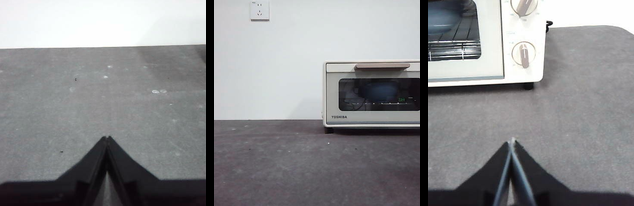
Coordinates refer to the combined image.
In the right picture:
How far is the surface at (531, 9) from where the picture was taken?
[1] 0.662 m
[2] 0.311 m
2
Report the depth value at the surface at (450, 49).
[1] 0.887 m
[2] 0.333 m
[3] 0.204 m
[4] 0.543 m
2
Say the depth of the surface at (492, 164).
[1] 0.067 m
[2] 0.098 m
2
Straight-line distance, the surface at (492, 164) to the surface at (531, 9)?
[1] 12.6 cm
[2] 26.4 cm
2
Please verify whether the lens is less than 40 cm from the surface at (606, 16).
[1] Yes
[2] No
2
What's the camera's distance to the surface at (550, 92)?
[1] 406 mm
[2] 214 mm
1
